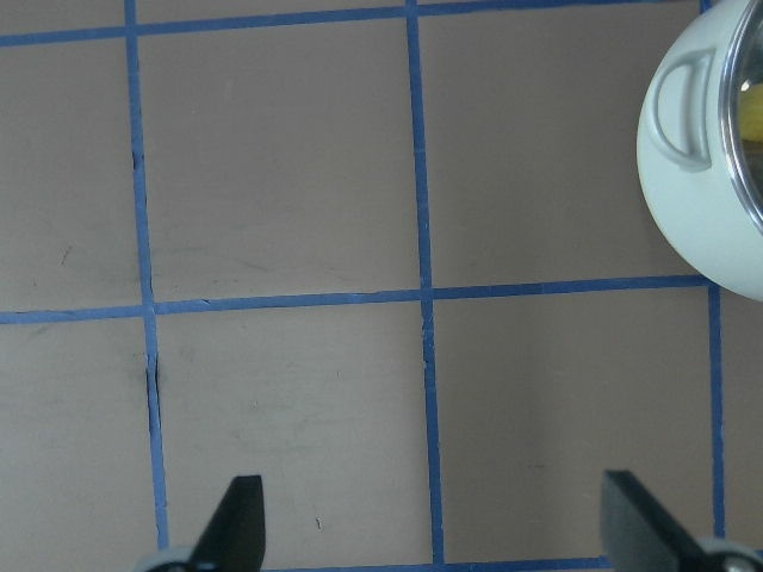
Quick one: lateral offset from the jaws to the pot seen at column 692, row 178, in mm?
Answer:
About 189 mm to the right.
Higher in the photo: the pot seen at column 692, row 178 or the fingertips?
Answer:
In the photo, the pot seen at column 692, row 178 appears higher than the fingertips.
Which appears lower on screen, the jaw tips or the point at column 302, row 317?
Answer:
The jaw tips are lower in the image.
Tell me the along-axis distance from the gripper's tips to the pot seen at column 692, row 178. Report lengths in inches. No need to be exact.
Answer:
8 in along the approach axis.
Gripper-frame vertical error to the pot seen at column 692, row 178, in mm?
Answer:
You'd move 108 mm up.
